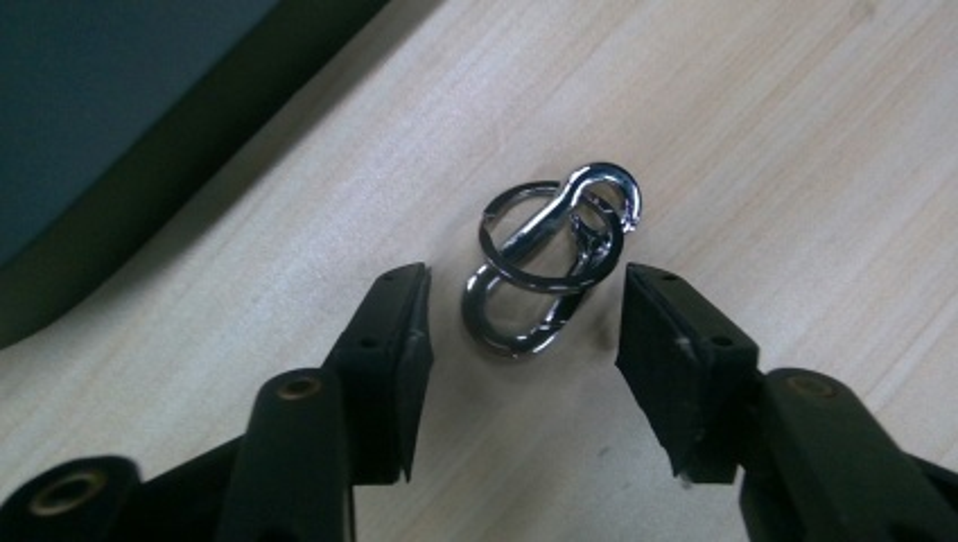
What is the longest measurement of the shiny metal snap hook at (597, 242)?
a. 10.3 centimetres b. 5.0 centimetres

b

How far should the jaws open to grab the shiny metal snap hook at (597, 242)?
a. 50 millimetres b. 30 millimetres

b

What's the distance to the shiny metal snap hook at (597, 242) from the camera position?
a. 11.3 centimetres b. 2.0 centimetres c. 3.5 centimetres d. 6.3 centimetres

a

